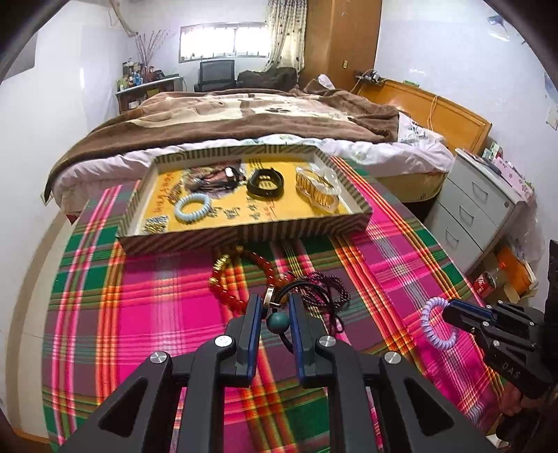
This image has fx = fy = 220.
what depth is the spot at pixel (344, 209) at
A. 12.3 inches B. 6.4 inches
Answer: A
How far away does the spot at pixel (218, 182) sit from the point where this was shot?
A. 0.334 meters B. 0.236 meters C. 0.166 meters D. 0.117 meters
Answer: A
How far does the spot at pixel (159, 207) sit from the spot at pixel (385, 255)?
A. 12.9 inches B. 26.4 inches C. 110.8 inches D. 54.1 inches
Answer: A
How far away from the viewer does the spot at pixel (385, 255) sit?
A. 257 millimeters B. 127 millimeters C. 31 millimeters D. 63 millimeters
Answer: A
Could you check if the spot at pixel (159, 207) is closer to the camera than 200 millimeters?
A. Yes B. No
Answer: B
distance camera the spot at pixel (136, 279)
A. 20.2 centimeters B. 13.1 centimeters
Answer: A
